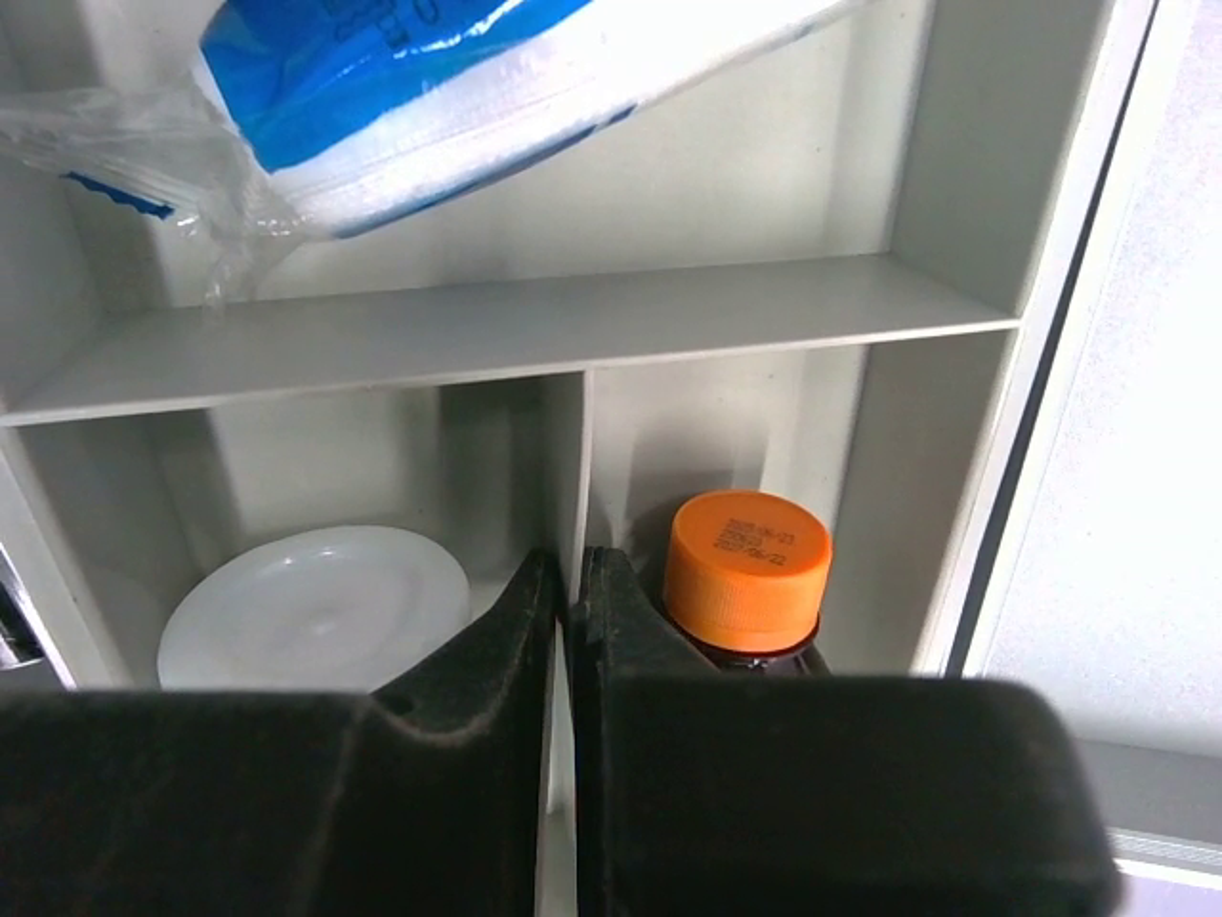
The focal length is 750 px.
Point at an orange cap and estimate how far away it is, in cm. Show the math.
Location: (749, 562)
Opposite edges: (669, 559), (826, 584)
Span in the image = √((826 − 669)² + (584 − 559)²) = 159 px
Actual span ≈ 2.9 cm
Distance = focal length × actual span ÷ span in the image = 750 × 2.9 ÷ 159 = 13.7 cm
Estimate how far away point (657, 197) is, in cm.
13.6
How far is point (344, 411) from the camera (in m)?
0.138
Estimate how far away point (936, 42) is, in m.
0.140
